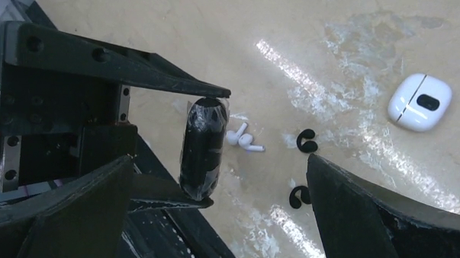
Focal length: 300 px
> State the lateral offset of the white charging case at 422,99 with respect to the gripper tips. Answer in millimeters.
right 189 millimeters
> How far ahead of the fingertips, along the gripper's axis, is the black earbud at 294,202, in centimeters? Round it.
6 centimeters
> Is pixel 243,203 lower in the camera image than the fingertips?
yes
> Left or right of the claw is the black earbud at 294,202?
right
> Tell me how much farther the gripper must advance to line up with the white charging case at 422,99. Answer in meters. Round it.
0.11 meters
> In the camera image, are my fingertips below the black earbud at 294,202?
no
